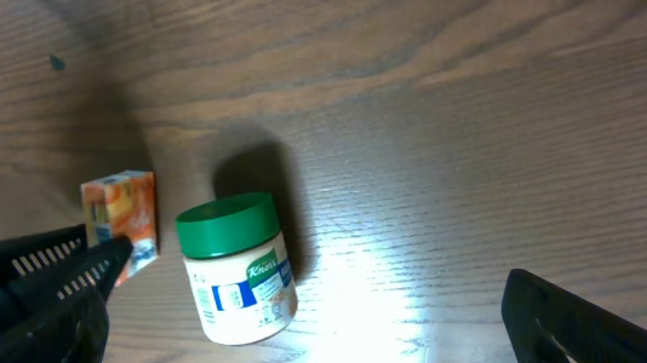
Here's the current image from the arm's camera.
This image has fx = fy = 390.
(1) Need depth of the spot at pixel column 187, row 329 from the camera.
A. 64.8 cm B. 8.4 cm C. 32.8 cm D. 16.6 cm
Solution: C
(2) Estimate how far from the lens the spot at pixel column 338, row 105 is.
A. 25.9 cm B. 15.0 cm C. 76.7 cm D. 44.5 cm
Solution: A
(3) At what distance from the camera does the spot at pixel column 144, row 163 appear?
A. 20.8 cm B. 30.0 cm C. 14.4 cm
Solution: B
